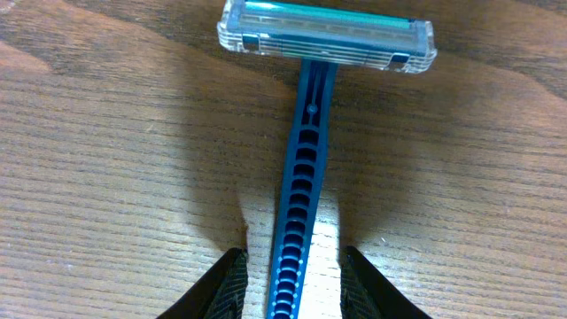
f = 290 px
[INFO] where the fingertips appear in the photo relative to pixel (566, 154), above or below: below
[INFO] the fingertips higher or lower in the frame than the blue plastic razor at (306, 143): lower
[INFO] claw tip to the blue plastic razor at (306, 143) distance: 4 cm
